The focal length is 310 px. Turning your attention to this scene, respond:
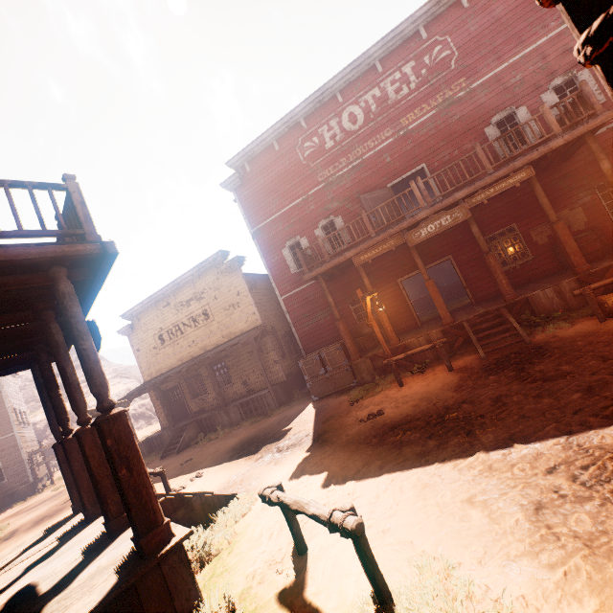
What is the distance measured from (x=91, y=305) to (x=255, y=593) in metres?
5.07

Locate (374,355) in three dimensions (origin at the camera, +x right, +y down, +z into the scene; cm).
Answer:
(264, 190, 1182)

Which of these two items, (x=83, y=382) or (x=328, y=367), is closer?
(x=328, y=367)

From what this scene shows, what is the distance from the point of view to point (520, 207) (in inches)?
469

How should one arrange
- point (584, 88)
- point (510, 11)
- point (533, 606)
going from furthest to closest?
point (510, 11), point (584, 88), point (533, 606)

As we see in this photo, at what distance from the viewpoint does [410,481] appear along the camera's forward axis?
14.8 feet

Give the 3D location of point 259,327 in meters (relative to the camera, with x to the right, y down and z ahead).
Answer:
(-2.58, 1.12, 16.69)

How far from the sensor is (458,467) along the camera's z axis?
14.2ft

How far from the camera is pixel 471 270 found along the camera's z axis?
1270 cm

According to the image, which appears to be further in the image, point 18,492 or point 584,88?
point 18,492

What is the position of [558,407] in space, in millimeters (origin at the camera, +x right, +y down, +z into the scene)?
(3873, 1551, 4703)

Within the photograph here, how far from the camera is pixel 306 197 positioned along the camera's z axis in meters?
15.3

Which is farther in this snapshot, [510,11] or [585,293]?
[510,11]

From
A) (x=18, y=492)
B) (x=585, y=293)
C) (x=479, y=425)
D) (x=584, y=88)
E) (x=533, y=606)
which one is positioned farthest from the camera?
(x=18, y=492)

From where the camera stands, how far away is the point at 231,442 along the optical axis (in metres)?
12.1

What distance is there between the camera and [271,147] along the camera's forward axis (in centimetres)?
1578

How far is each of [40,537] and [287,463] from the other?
5199mm

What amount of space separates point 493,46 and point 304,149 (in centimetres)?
840

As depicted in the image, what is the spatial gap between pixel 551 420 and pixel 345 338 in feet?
25.9

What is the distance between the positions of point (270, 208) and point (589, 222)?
1330 cm

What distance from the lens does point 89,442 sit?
4.79 meters

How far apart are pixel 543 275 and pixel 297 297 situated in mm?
10420

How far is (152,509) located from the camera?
3.67 meters
